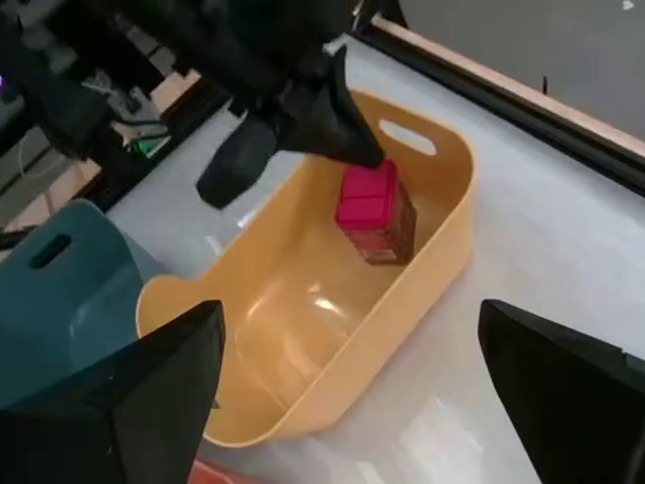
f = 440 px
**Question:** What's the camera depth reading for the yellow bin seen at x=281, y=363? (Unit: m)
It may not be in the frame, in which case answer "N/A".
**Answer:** 0.422 m

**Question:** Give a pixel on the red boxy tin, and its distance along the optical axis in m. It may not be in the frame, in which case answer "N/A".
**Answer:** x=368, y=215, 0.359 m

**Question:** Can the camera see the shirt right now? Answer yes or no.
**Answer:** no

